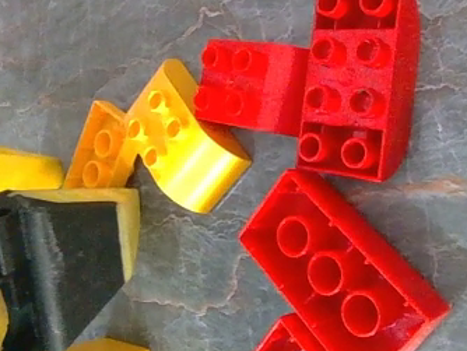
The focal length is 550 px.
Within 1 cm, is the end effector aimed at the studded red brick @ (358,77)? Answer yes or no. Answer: No
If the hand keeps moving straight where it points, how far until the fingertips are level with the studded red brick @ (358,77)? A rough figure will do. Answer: 9 cm.
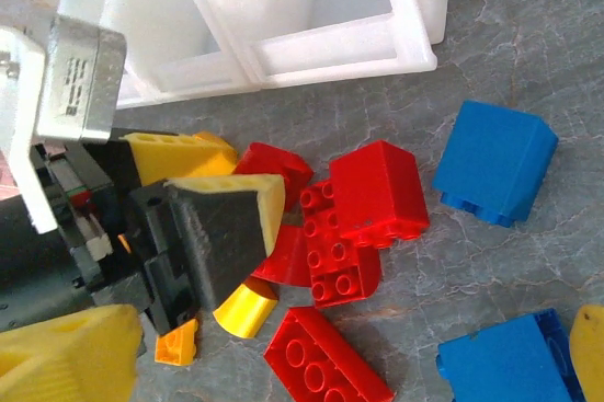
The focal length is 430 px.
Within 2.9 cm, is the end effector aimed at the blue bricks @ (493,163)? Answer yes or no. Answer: No
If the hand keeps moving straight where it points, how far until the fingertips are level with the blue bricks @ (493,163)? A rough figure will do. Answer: 8 cm.
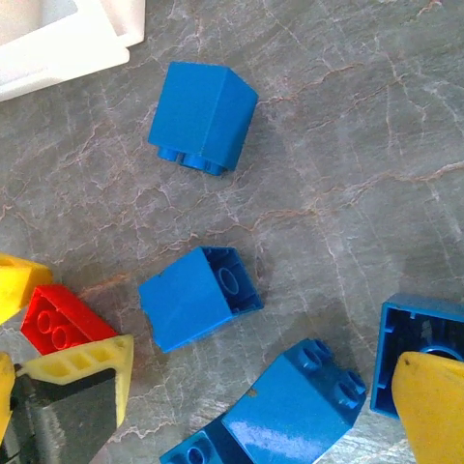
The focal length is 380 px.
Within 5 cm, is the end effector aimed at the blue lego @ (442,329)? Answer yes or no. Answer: No
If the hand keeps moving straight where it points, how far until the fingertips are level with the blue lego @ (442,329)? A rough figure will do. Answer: 2 cm.
